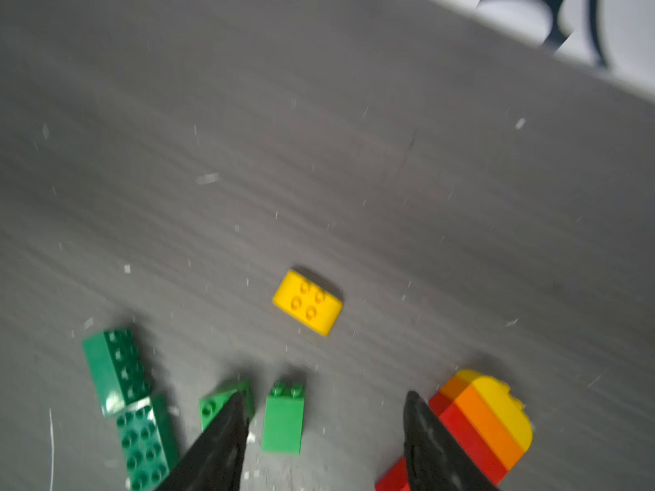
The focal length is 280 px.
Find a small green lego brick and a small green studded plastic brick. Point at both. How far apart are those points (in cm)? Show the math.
Small green lego brick: pixel (282, 437), depth ≈ 21.8 cm
Small green studded plastic brick: pixel (150, 452), depth ≈ 22.7 cm
Difference across the image ≈ 11.1 cm
Depth difference = 22.7 - 21.8 = 0.9 cm
Straight-line distance = √(difference across the image² + depth difference²) = √(11.1² + 0.9²) = 11.1 cm
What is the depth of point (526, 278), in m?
0.281
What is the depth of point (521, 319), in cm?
27.3
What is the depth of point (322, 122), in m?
0.312
